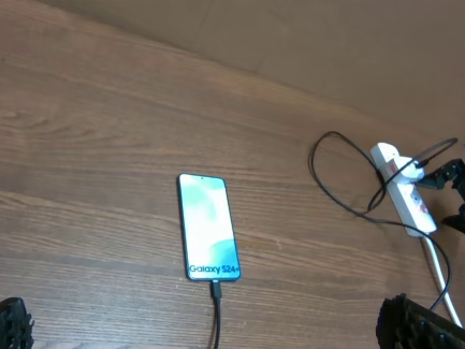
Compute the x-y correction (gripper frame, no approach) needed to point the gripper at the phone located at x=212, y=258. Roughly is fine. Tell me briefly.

Go 0.02 meters to the right and 0.20 meters down.

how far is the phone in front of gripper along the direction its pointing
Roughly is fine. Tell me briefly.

About 0.30 meters.

